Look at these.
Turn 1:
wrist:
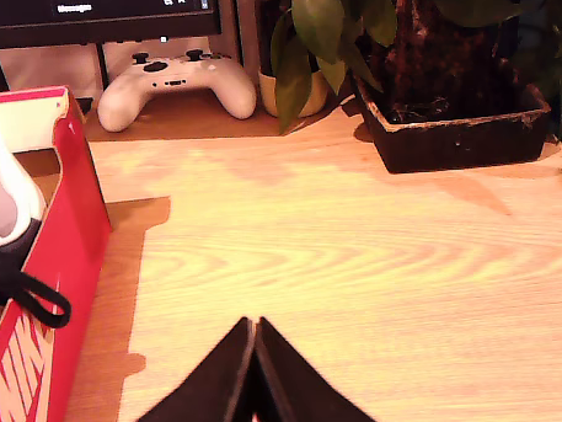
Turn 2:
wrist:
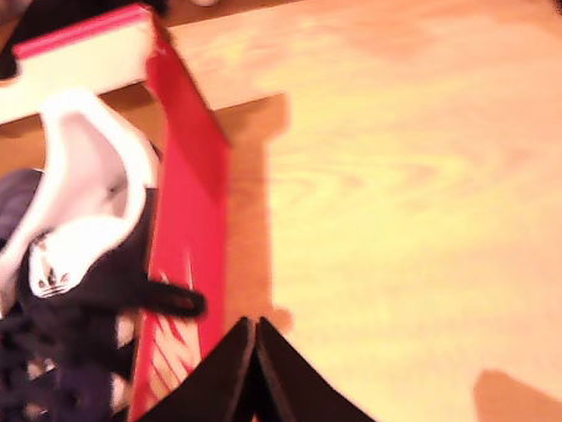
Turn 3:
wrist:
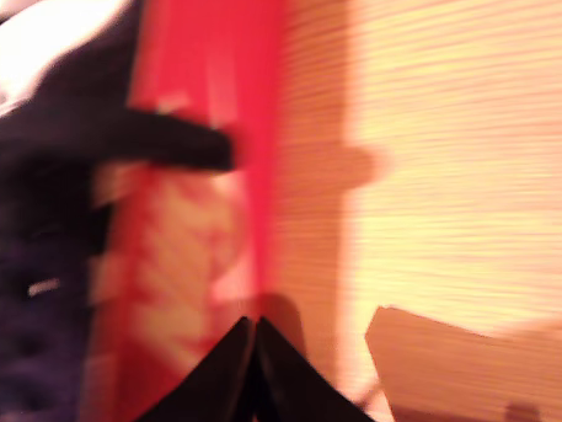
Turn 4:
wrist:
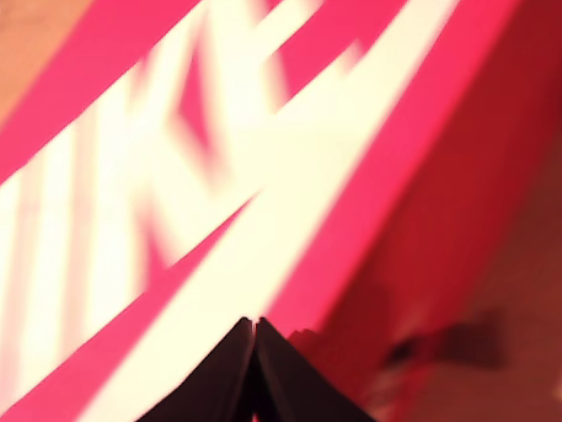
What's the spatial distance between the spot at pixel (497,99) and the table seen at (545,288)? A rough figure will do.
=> 90 mm.
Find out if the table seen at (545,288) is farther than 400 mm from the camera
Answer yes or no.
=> No.
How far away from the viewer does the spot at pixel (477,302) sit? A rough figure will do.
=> 236 mm.
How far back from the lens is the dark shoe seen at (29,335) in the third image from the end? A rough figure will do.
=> 220 mm.
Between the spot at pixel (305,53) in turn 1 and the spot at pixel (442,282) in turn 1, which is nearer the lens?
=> The spot at pixel (442,282) in turn 1.
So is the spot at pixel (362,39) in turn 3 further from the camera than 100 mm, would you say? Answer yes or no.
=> Yes.
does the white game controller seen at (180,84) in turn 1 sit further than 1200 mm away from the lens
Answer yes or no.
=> No.
